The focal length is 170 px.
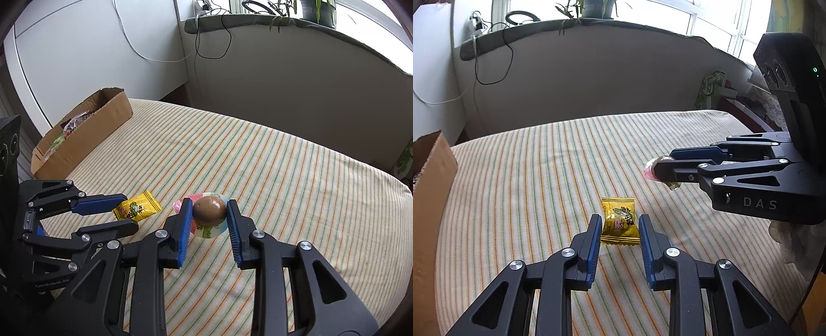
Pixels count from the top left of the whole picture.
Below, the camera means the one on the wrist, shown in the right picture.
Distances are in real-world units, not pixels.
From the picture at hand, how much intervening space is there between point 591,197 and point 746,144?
0.526 feet

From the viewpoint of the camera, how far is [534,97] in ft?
1.791

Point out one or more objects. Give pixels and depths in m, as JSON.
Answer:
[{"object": "yellow candy packet", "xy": [619, 224], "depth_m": 0.121}]

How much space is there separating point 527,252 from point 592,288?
0.212 feet

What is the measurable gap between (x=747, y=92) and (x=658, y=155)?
3.882ft

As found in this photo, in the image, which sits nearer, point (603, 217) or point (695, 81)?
point (603, 217)

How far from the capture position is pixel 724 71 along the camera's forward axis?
0.739 metres

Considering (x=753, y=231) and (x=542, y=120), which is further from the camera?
(x=542, y=120)

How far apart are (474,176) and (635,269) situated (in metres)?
0.220

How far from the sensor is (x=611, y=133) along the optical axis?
259 millimetres

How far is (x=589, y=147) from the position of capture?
0.755 feet

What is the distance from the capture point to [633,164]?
8.51 inches

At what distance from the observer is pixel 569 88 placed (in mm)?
580

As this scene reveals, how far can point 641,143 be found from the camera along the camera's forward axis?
24.8 cm

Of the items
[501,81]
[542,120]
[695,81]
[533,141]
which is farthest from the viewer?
[695,81]

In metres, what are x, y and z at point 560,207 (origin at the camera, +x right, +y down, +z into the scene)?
(-0.058, 0.039, 0.162)

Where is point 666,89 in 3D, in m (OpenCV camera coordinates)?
(0.215, -0.363, 0.732)

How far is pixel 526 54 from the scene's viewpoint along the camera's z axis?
0.432 meters
